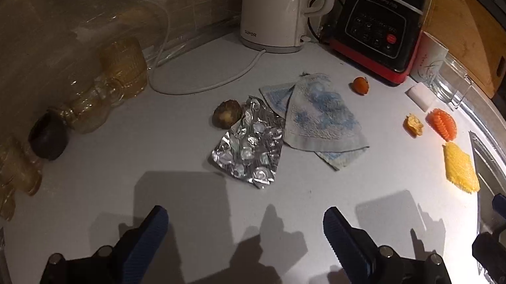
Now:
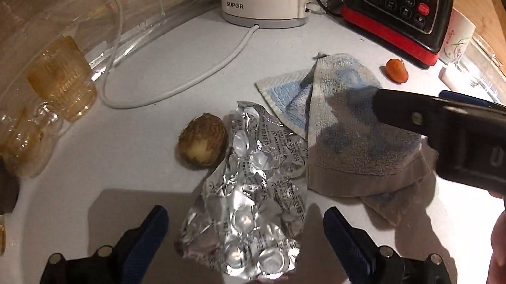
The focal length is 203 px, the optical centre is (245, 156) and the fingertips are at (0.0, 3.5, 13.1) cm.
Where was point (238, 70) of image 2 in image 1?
[249, 80]
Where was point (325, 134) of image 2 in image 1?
[296, 116]
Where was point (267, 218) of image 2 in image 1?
[260, 154]
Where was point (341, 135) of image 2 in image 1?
[305, 116]
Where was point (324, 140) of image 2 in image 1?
[295, 119]
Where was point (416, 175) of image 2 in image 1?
[357, 145]
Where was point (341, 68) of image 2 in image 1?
[312, 82]
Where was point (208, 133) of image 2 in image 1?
[232, 108]
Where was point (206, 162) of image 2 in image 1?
[229, 123]
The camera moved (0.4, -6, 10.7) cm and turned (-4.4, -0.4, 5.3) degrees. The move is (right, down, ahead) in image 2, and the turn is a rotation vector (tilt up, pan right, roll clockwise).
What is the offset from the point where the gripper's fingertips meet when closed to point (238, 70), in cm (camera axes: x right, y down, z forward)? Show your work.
Match in image 1: (249, 80)
Lens distortion: small
Without the rotation = (249, 80) rotated by (4.4, 0.4, -5.3) degrees = (243, 62)
Parallax in y = 62 - 70 = -8 px, too small to triangulate
Depth ≈ 20.0 cm
Right of the camera ≈ -0.7 cm
Down from the camera ≈ -9.1 cm
From the fingertips = (right, down, depth) - fingertips = (-0.7, -9.1, 20.0) - (0.0, 3.5, 13.1) = (-0.7, -12.6, 6.9) cm
Between the fingers? no
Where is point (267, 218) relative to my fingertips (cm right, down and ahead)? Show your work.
Match in image 1: (260, 154)
Lens distortion: small
Without the rotation = (260, 154) rotated by (4.4, 0.4, -5.3) degrees = (261, 137)
Parallax in y = 137 - 218 = -81 px
Pixels from centre = 137 - 156 = -19 px
Depth = (focal length * move down - pixels from centre * move ahead) / parallax = (203 * (-6) - (-19) * 10.7) / (-81) = (-1218 - (-203.3)) / (-81) = -1014.7 / (-81) = 12.5 cm
Right of the camera ≈ 1.5 cm
Down from the camera ≈ 4.0 cm
From the fingertips = (right, down, depth) - fingertips = (1.5, 4.0, 12.5) - (0.0, 3.5, 13.1) = (1.5, 0.5, -0.6) cm
Between the fingers? yes
